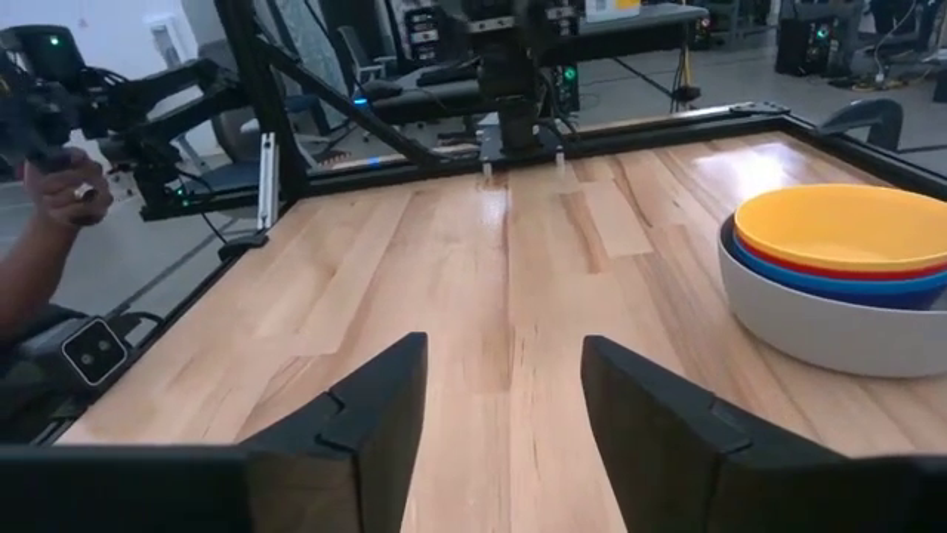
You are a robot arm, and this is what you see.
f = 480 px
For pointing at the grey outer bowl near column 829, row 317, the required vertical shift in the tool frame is down.
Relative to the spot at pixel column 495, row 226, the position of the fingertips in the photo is lower.
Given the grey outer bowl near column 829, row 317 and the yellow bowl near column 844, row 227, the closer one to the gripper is the grey outer bowl.
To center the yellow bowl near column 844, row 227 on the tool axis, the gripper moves 0.256 m to the right and 0.036 m down.
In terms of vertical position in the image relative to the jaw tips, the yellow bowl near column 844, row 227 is further up.
